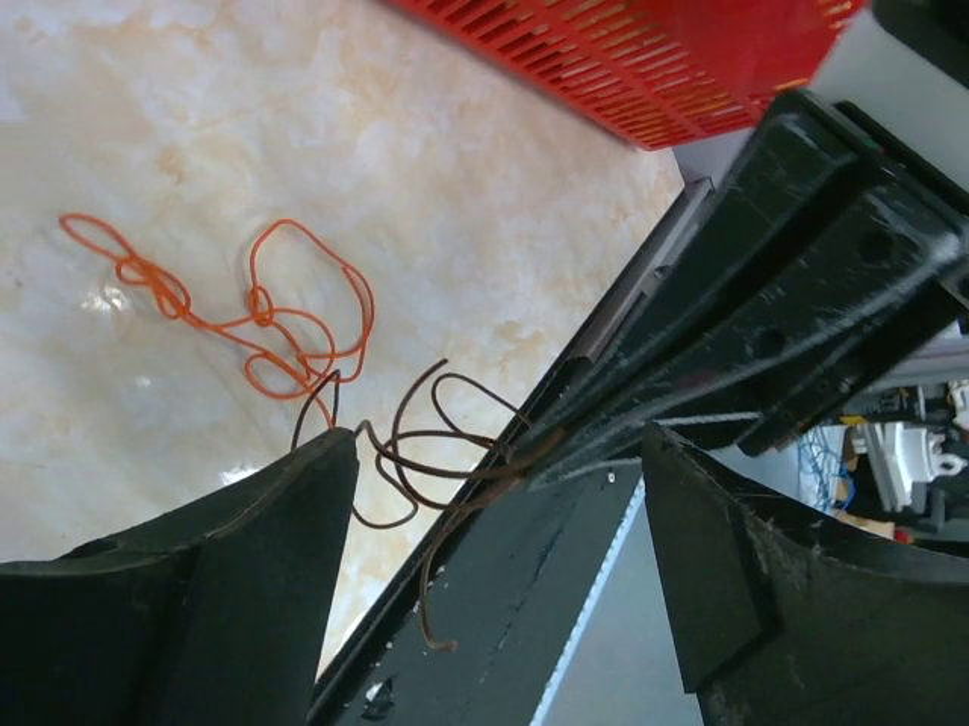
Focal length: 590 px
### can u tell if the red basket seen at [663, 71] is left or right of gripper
right

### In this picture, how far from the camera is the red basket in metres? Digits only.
0.409

